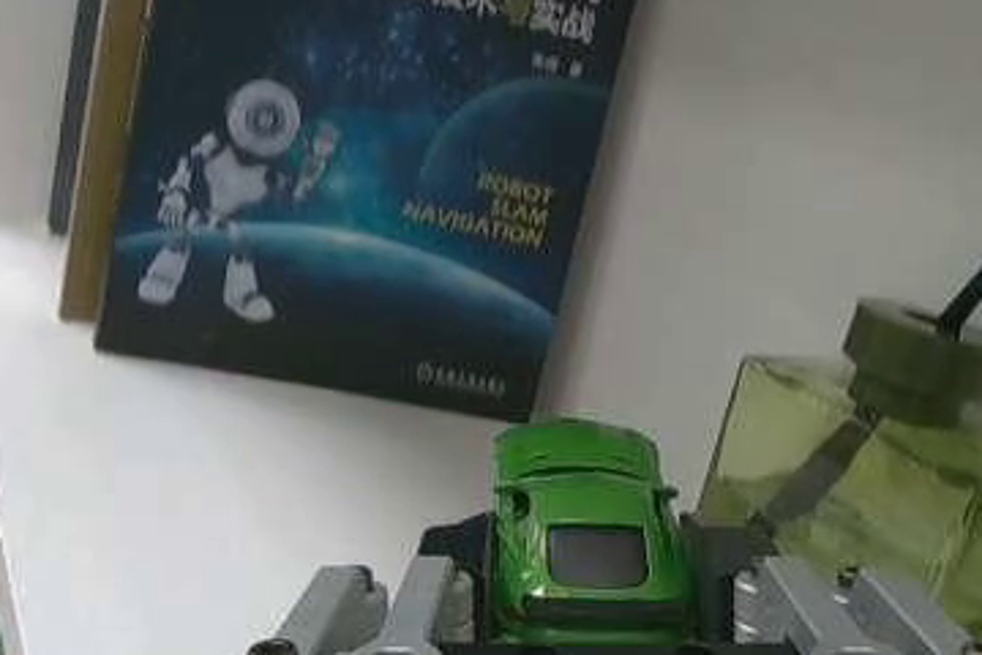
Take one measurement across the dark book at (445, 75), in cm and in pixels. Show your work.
True span ~ 18.1 cm
Opposite edges: (155, 18), (607, 108)
Span in the image = sqrt((607 - 155)**2 + (108 - 18)**2) = 461 px
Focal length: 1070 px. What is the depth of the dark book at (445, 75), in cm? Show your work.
Distance from the camera = focal length * true span / span in the image = 1070 * 18.1 / 461 = 42.0 cm
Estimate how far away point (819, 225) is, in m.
0.347
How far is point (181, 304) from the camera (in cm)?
42.9
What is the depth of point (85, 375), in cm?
41.1
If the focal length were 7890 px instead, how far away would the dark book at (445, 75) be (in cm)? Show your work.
Distance from the camera = focal length * true span / span in the image = 7890 * 18.1 / 461 = 309.8 cm
